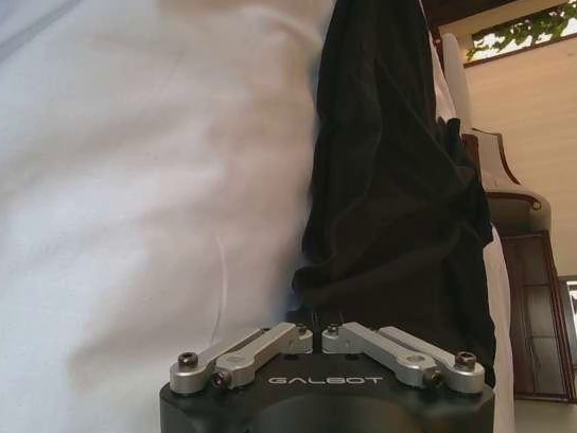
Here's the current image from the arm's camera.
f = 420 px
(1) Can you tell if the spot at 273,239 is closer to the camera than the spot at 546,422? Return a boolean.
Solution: true
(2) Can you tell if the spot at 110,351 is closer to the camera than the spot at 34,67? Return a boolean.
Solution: true
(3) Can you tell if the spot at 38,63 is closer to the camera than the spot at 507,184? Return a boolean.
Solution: true
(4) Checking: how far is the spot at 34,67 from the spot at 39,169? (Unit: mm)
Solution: They're about 47 millimetres apart.
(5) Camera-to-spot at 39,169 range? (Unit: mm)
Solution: The camera is 168 millimetres from the spot at 39,169.
